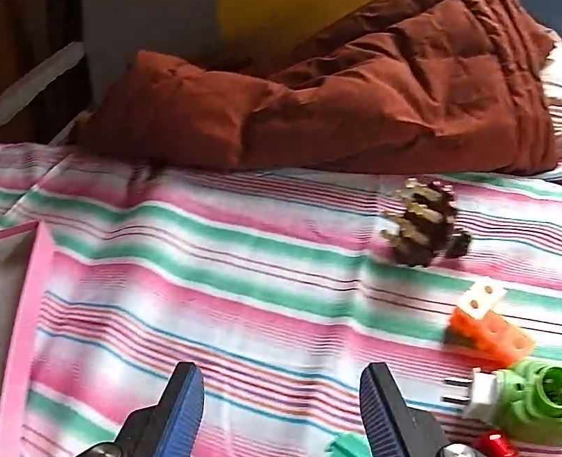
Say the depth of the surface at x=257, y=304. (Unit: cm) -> About 28.5 centimeters.
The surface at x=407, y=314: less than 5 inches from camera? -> no
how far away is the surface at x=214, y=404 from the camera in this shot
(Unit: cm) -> I'd estimate 23.1 centimeters.
